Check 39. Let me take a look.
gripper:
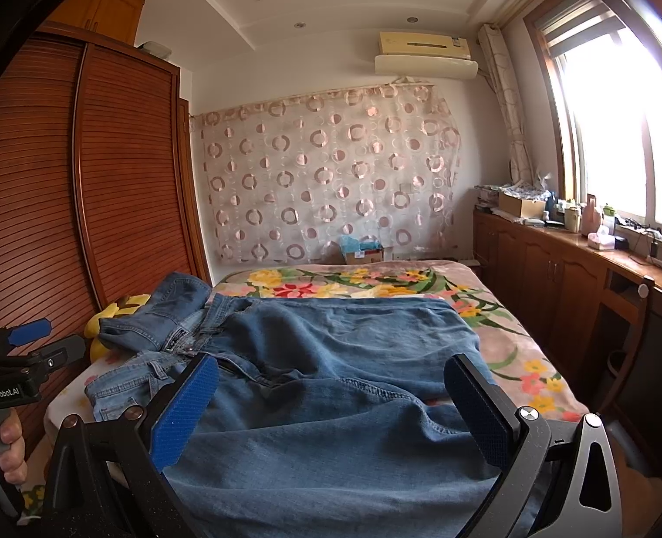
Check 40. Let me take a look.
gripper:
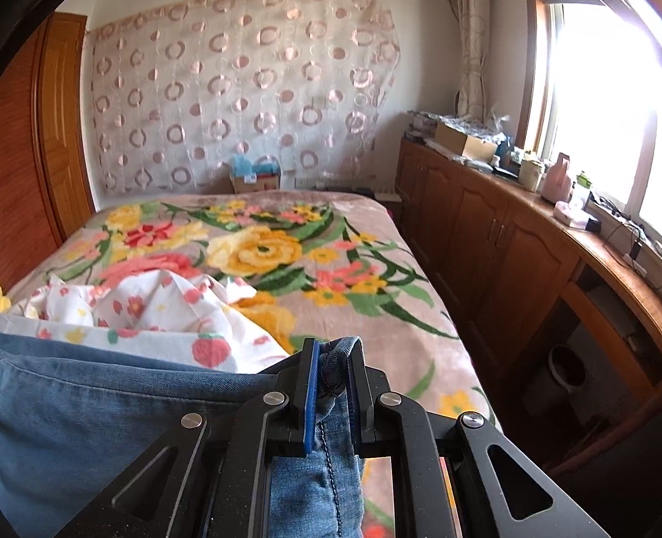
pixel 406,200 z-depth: 1.7 metres
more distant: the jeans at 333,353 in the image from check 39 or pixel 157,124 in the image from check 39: pixel 157,124 in the image from check 39
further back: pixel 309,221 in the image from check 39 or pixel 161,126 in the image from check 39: pixel 309,221 in the image from check 39
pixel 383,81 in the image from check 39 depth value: 1.7 metres
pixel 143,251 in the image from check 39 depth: 1.1 metres
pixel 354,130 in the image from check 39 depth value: 1.8 metres
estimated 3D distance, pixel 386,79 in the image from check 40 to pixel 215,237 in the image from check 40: 1.6 metres
